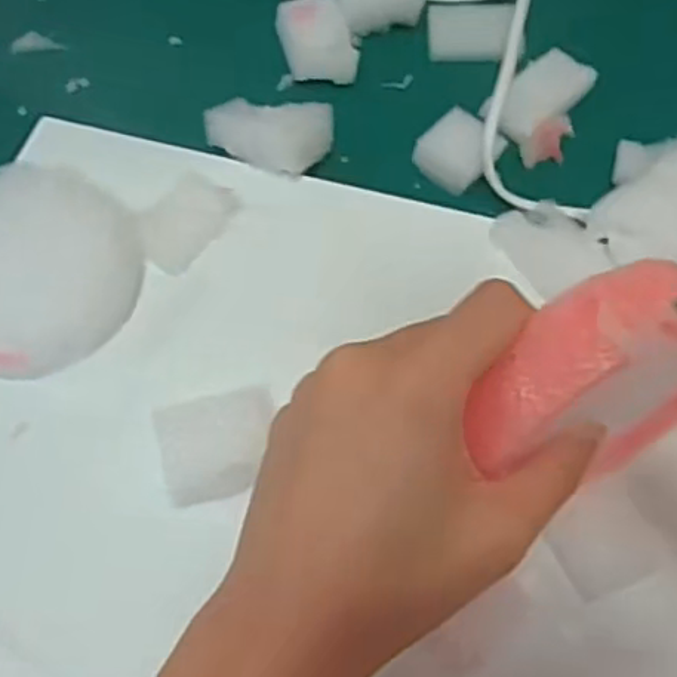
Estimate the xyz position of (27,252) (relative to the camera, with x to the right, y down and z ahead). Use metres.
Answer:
(-0.115, -0.032, 0.330)

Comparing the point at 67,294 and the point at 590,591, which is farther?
the point at 67,294

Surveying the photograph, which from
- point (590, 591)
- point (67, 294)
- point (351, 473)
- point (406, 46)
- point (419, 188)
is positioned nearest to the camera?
point (351, 473)

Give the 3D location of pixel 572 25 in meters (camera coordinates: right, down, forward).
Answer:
(0.114, -0.153, 0.415)

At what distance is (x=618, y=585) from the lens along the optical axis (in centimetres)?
28.8

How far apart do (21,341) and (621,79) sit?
287mm

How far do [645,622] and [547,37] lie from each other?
27.0cm

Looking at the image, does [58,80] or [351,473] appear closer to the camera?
[351,473]

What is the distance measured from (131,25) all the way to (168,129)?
6.8 cm

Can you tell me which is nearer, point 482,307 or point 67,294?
point 482,307

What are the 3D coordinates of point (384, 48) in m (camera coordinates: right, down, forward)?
(0.022, -0.138, 0.410)

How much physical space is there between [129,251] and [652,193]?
209 mm

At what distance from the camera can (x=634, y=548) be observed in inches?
11.47

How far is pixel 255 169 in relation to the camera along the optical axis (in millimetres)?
364

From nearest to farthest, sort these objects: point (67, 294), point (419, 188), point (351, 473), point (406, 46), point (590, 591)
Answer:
point (351, 473) → point (590, 591) → point (67, 294) → point (419, 188) → point (406, 46)

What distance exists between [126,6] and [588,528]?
326 mm

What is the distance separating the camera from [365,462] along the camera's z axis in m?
0.209

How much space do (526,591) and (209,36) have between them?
29.4 cm

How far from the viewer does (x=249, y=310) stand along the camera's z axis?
355mm

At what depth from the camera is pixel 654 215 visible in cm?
33.8

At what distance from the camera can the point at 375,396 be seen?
214 millimetres

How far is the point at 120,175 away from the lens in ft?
1.158

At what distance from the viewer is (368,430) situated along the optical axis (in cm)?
21.2
